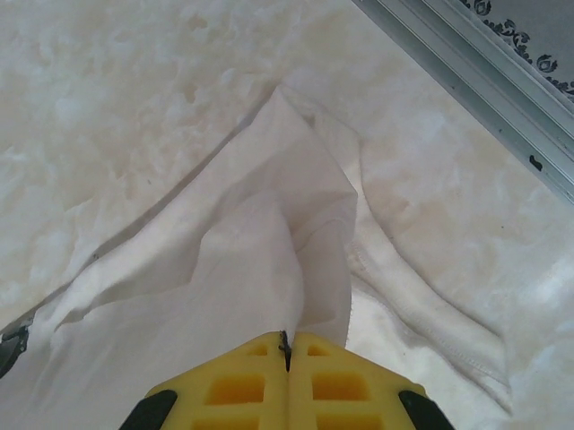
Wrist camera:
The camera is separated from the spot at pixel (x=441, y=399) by 197 mm.
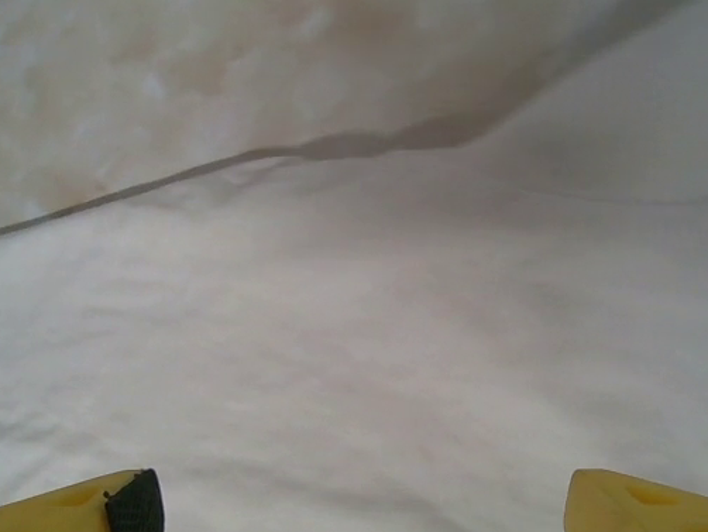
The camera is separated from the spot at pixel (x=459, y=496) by 180 mm.
